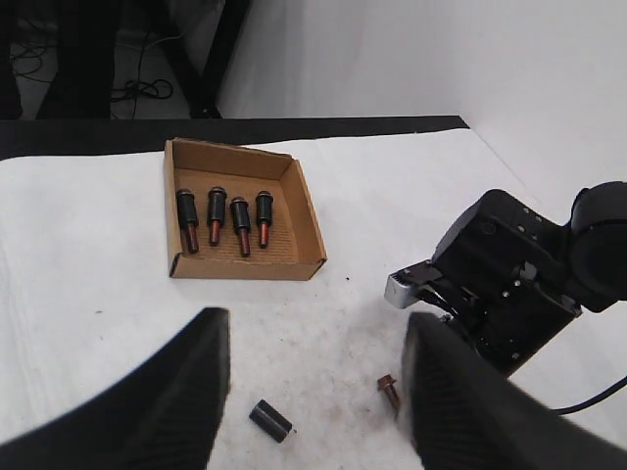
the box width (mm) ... 159
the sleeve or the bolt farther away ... bolt
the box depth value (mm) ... 469
